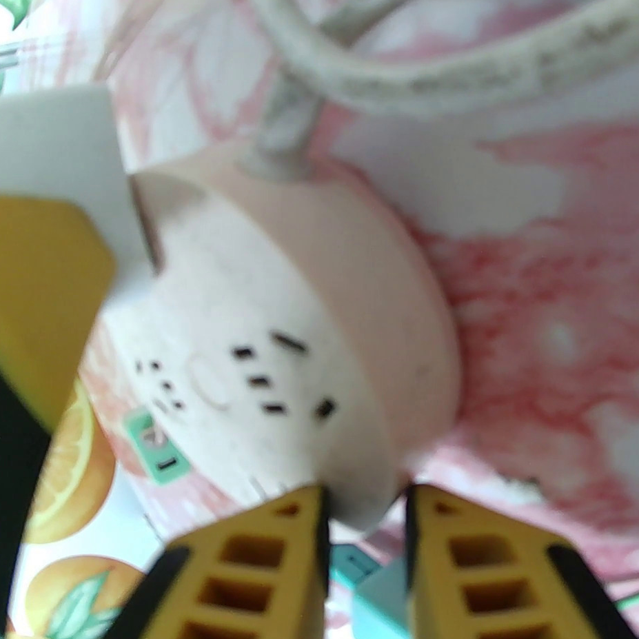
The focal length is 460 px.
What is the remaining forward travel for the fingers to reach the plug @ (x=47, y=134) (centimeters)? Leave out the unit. 1.4
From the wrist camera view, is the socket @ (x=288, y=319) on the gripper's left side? yes
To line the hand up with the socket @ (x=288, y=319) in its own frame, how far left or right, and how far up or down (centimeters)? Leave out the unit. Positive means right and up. -1.5, 4.6
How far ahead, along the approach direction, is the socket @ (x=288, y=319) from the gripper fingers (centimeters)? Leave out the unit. 0.5
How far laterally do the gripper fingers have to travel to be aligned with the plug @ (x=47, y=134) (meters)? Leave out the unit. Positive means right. -0.063
